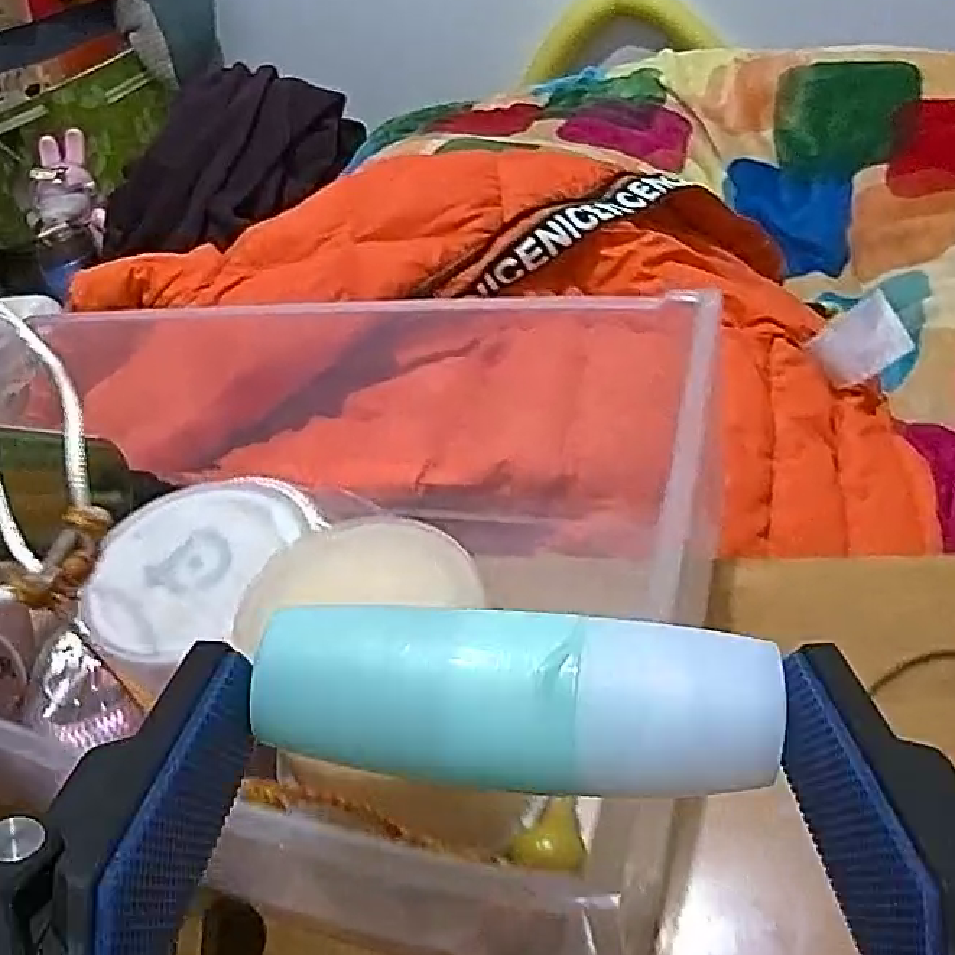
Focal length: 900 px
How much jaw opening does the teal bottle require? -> Around 0.9 inches.
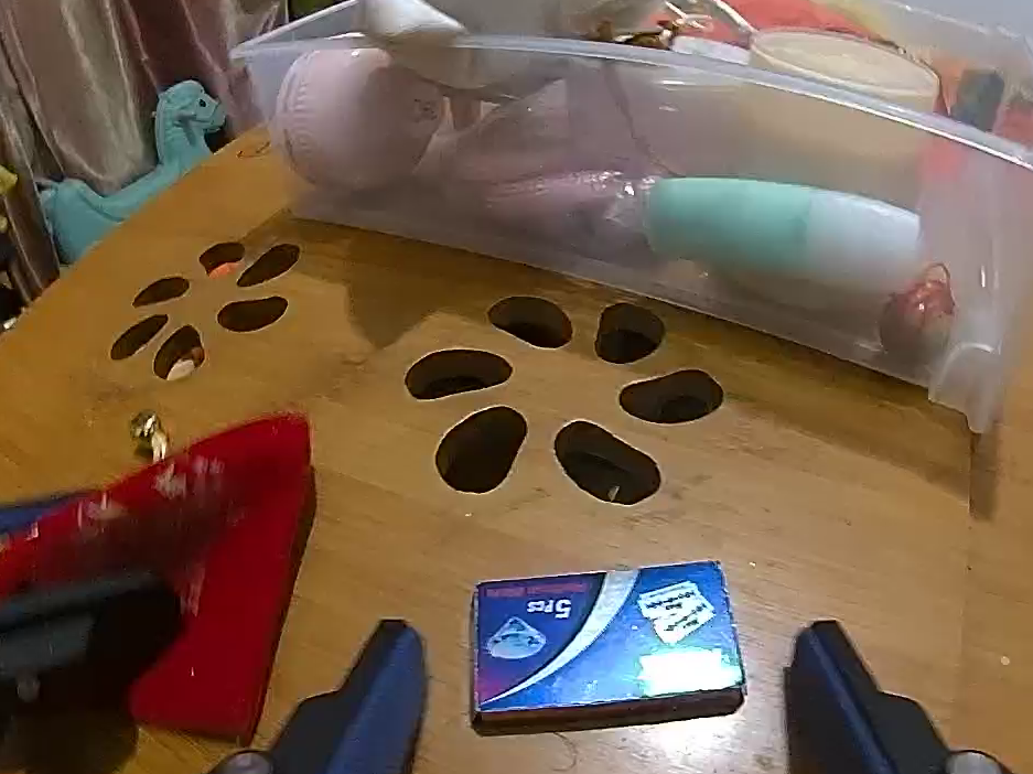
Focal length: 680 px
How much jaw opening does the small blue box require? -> Around 1.1 inches.
